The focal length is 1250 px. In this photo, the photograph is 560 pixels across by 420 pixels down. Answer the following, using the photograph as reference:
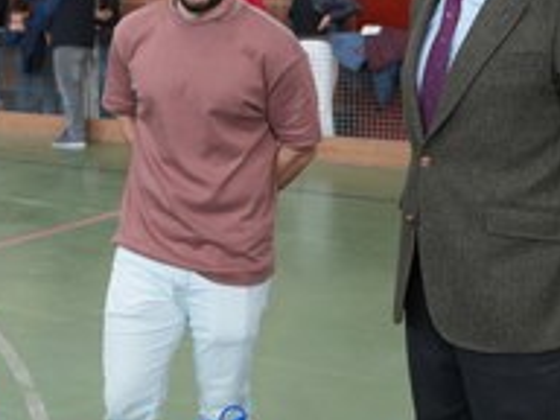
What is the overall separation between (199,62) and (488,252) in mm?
855

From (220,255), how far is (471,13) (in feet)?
2.79

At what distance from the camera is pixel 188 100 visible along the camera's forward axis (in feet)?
9.54

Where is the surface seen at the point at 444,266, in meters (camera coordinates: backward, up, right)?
(-2.48, -0.11, 0.31)

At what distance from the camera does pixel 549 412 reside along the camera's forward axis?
2456mm

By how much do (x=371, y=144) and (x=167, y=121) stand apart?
271 inches

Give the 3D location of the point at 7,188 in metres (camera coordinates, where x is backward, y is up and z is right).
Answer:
(-8.65, 0.15, -1.91)

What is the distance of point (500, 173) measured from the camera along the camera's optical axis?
2.40 metres

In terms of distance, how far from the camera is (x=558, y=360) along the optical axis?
96.2 inches

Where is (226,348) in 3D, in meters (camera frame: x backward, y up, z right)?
(-2.98, -0.32, -0.13)

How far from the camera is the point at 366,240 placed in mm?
7145

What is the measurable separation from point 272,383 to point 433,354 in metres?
2.19

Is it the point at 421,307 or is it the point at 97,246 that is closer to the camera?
the point at 421,307

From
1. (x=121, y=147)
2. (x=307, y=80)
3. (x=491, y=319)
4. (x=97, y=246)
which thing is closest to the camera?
(x=491, y=319)

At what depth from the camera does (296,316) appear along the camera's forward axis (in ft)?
18.4

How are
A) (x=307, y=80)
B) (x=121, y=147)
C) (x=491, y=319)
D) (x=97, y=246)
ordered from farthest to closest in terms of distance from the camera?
(x=121, y=147) > (x=97, y=246) > (x=307, y=80) > (x=491, y=319)

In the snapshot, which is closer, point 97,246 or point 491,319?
point 491,319

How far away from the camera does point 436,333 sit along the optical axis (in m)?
2.60

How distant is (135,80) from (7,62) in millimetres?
8755

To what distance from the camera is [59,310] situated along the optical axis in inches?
222

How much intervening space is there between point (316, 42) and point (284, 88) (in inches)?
261

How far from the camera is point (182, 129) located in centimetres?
293
